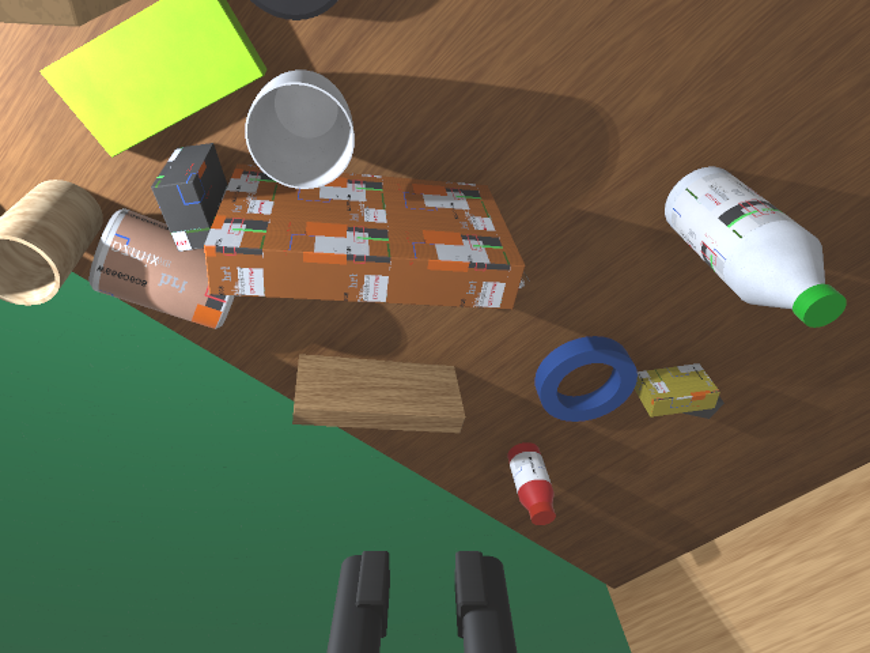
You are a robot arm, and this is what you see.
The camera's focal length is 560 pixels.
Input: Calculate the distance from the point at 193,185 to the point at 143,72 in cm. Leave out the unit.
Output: 9.2
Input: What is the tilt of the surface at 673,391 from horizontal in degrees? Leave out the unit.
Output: 89
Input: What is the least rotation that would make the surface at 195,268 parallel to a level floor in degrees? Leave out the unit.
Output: 48
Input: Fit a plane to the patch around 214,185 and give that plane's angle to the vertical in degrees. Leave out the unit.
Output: 0
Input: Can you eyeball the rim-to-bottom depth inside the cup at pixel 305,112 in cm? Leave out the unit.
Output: 7.4
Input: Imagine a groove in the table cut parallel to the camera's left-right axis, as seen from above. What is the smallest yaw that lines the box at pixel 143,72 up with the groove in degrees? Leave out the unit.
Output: 23
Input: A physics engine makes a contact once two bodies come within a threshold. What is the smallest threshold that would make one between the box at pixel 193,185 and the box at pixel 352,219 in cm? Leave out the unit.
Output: 0.5
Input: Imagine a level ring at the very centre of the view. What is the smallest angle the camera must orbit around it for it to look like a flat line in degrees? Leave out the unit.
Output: 52
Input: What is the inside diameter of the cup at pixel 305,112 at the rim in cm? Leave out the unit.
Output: 7.3
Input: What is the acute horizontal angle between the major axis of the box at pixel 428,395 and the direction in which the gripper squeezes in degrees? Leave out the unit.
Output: 11
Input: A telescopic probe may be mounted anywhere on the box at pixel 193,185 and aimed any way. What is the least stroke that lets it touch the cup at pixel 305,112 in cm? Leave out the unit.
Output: 4.7
